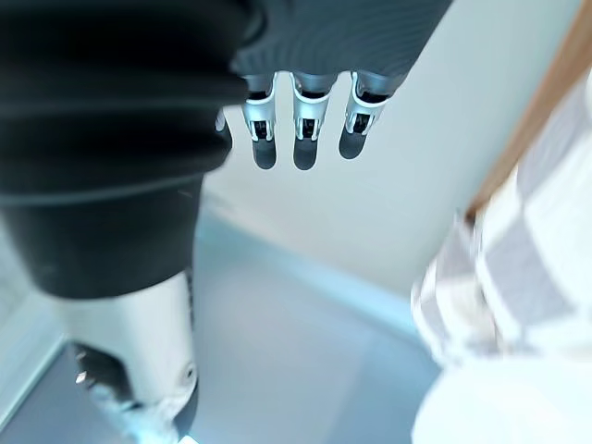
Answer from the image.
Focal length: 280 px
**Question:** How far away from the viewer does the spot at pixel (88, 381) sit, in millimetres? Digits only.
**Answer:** 84

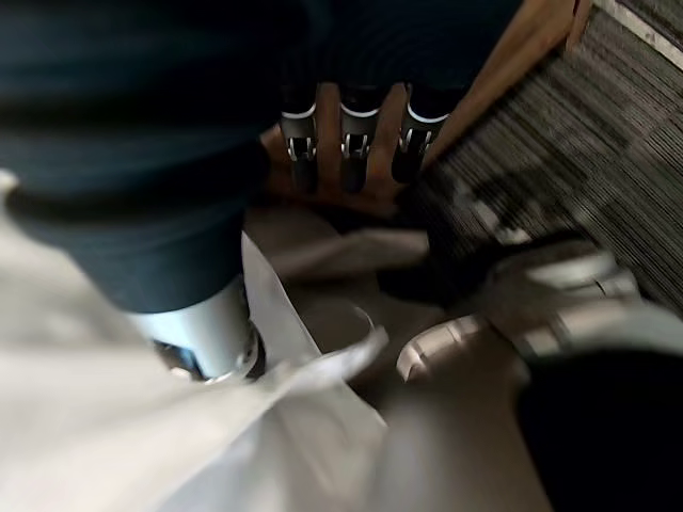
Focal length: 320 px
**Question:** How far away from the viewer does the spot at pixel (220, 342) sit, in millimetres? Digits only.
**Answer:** 103

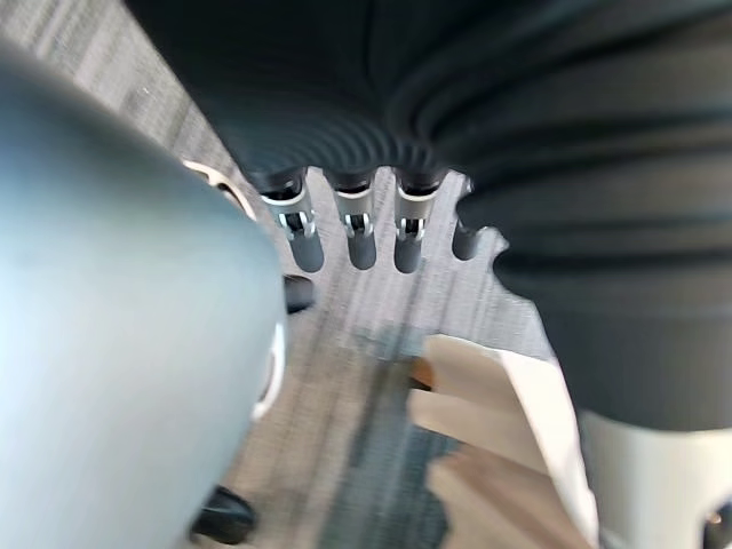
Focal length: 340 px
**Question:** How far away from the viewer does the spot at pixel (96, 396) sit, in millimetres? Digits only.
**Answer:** 61

